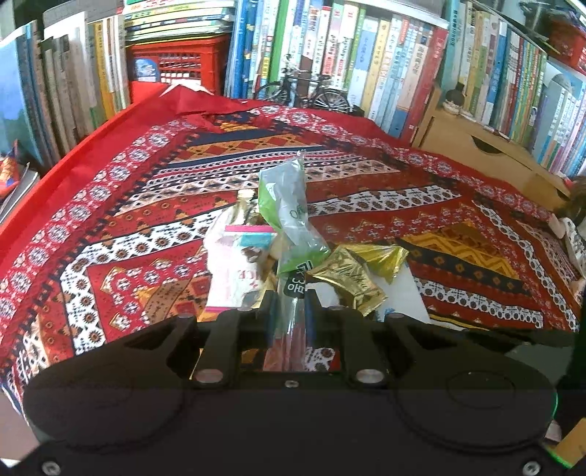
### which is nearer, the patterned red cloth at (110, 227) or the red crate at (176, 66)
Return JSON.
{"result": "patterned red cloth"}

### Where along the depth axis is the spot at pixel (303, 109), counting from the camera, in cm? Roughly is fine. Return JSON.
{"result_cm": 44}

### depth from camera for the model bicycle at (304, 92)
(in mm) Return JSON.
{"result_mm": 448}

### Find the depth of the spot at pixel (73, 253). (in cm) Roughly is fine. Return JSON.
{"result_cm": 24}

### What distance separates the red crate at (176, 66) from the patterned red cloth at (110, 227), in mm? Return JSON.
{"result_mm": 353}

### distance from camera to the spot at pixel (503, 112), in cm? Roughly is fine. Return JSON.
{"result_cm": 37}

